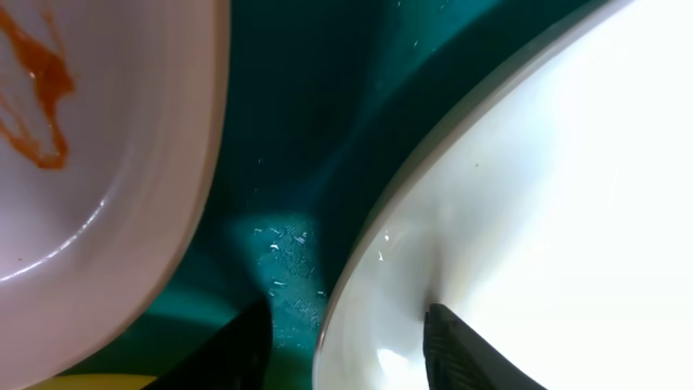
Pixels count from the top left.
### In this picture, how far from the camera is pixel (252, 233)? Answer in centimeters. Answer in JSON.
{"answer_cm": 8.4}

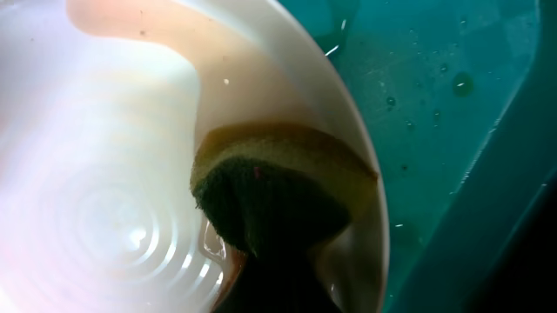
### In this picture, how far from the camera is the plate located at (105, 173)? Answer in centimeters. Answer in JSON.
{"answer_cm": 10.5}

